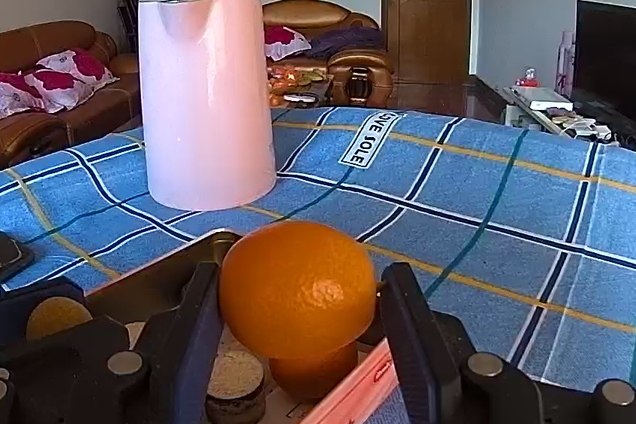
- Taking error as where the robot ended minus where it should be, in image x increasing rightward: if it should be at the TV but ended at the large orange seen at (296, 283), is the error positive or negative?
- negative
- From the camera's angle, does the TV head right if it's pushed away from the large orange seen at (296, 283)?
- yes
- If a gripper carried one of them right in front of its camera, which would leave more of the scene visible, the large orange seen at (296, 283) or the pink kettle?
- the large orange
- Reading the photo as a north-up map, which of the TV or the large orange seen at (296, 283) would you reach first when walking in from its northern edge?
- the TV
